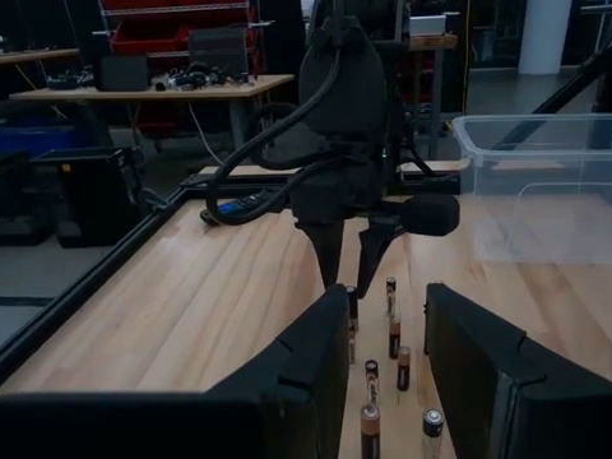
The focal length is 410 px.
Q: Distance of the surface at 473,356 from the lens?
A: 7cm
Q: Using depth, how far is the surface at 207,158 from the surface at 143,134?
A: 53cm
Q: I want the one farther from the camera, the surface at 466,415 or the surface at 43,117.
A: The surface at 43,117
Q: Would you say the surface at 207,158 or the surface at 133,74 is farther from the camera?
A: The surface at 207,158
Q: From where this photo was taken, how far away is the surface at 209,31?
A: 312cm
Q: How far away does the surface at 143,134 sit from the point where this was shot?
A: 343cm
